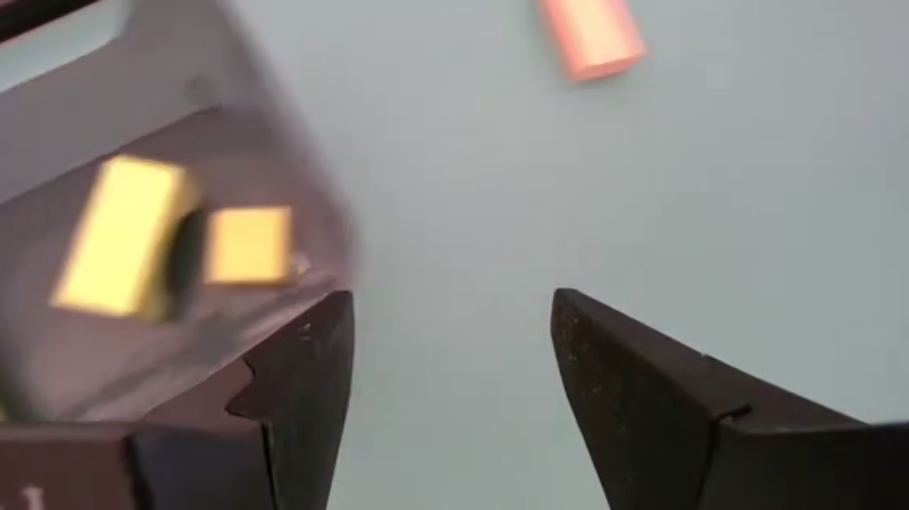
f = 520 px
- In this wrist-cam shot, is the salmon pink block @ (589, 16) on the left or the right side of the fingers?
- right
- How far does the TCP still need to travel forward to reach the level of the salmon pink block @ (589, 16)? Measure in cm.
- 18.4 cm
